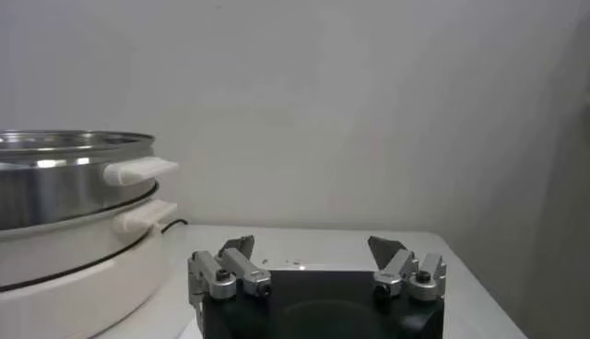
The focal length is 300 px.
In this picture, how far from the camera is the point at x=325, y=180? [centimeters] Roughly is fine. The camera is 66 cm from the point at x=325, y=180.
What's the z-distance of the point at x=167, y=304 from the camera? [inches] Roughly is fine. Close to 17 in.
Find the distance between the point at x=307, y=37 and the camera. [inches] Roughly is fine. The depth is 24 in.
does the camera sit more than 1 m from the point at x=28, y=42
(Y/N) N
